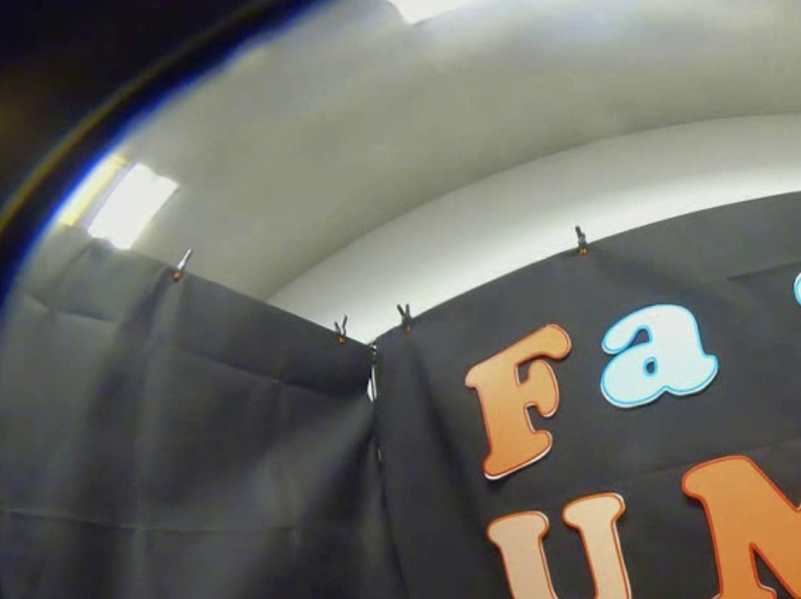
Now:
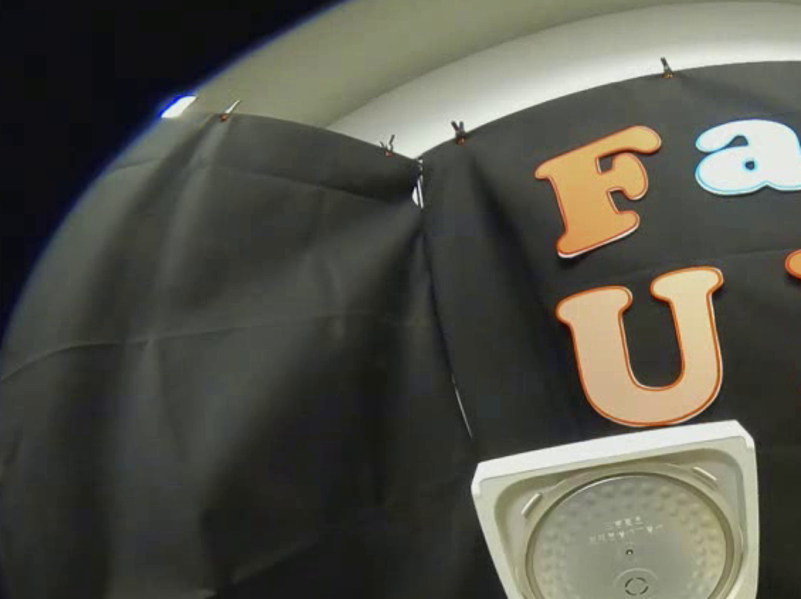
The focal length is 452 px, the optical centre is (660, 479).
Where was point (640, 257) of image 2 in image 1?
[554, 479]
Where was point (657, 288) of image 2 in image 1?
[568, 515]
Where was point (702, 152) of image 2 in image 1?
[607, 354]
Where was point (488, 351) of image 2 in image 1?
[435, 559]
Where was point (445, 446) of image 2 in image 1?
out of view
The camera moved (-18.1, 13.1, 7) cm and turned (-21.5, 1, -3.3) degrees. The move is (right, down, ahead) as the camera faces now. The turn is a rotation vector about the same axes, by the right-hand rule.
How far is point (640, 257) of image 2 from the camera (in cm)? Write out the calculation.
Same point in image 1: (554, 479)
Lens distortion: too large to triangulate
Depth by eye ≈ 74.7 cm
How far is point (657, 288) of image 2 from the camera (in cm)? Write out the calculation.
Same point in image 1: (568, 515)
Lens distortion: too large to triangulate
Depth by eye ≈ 75.2 cm
